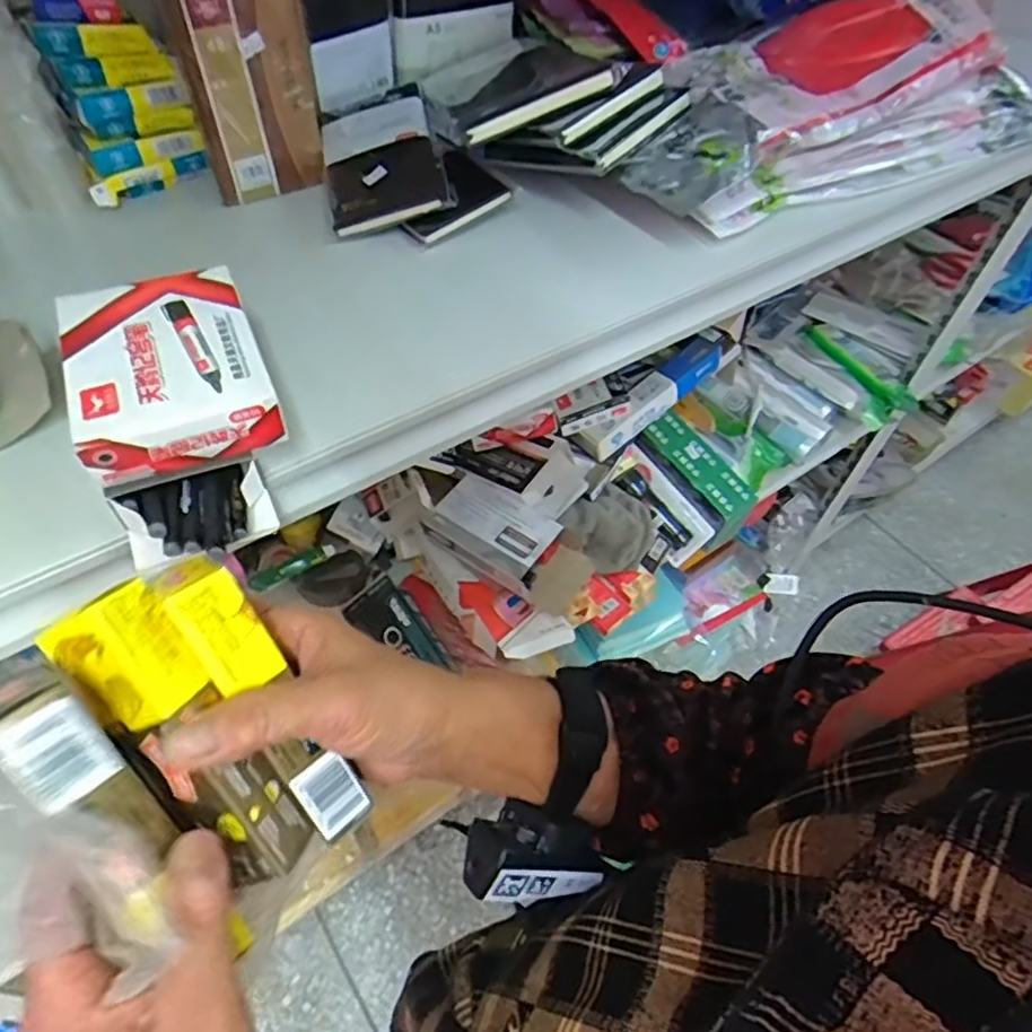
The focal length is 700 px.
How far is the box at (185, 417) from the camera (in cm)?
42.9
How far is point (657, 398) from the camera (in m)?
0.898
